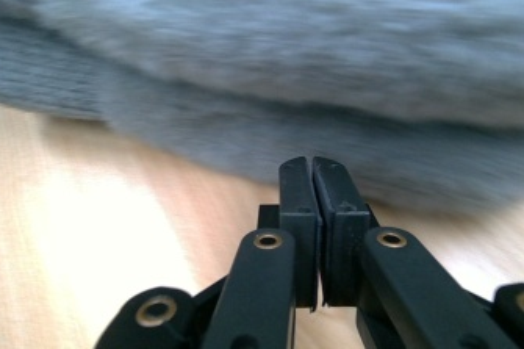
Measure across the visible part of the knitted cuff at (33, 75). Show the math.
Physical size: about 3.3 cm
Edge pixels: (27, 110), (42, 30)
Size in pixels = sqrt((42 - 27)^2 + (110 - 30)^2) = 81 px
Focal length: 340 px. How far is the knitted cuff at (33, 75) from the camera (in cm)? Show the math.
Depth = focal length * physical size / size in pixels = 340 * 3.3 / 81 = 13.9 cm
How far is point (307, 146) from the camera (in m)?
0.10
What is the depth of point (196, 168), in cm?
14.2
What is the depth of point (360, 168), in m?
0.10
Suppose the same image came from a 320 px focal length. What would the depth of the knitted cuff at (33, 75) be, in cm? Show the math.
Depth = focal length * physical size / size in pixels = 320 * 3.3 / 81 = 13.0 cm
